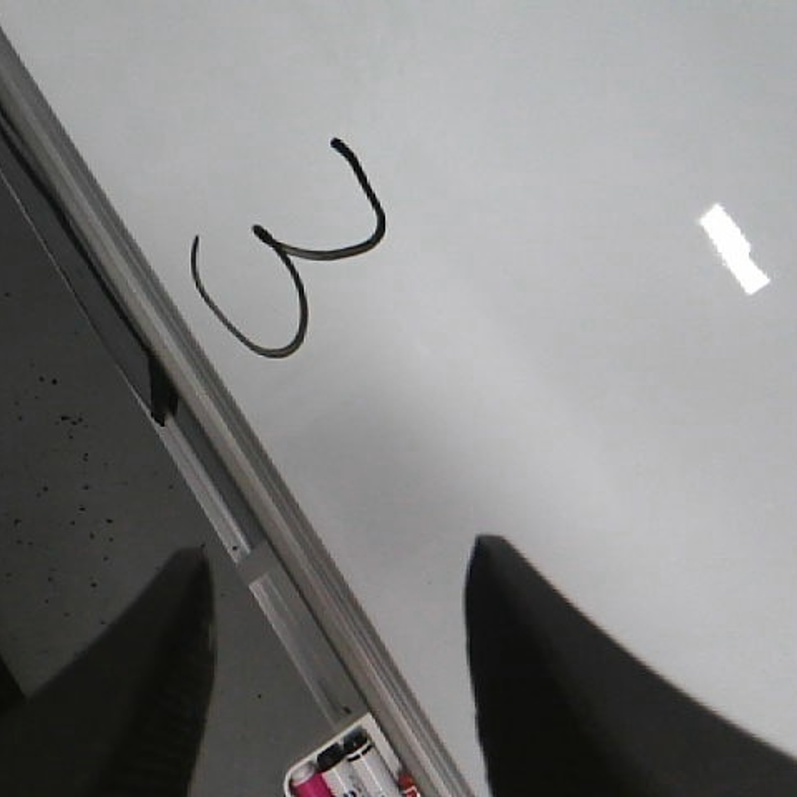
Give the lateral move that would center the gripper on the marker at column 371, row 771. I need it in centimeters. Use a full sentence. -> The left/right gap between the gripper fingers and the marker at column 371, row 771 measures 1.6 cm to the right.
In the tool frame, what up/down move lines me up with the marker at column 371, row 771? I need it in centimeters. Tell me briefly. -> The gripper should go 27.8 cm down.
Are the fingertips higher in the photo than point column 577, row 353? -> No.
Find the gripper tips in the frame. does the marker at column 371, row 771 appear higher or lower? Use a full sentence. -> The marker at column 371, row 771 is lower in the frame.
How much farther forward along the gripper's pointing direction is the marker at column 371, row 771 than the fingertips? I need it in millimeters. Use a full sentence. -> For the fingertips to be even with the marker at column 371, row 771, the arm must advance 238 mm.
